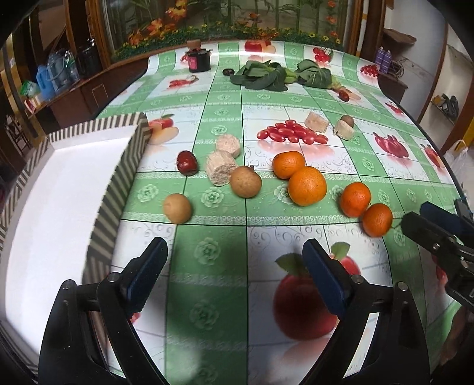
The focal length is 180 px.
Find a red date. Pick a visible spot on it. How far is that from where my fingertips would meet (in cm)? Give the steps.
Where the fingertips would meet: at (234, 241), depth ≈ 13.1 cm
Red date: at (187, 161), depth ≈ 17.0 cm
Forward = object depth - fingertip depth = 17.0 - 13.1 = 3.9 cm
Right of the fingertips ≈ -4.6 cm
Down from the fingertips ≈ -6.5 cm
Total distance = √(forward² + right² + down²) = √(3.9² + (-4.6)² + (-6.5)²) = 8.9 cm
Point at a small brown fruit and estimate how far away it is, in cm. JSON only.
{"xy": [346, 120], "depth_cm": 21.9}
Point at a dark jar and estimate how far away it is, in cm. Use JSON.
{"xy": [199, 60], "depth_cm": 35.7}
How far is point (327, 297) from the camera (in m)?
0.07
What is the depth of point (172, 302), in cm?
11.0
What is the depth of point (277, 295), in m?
0.11
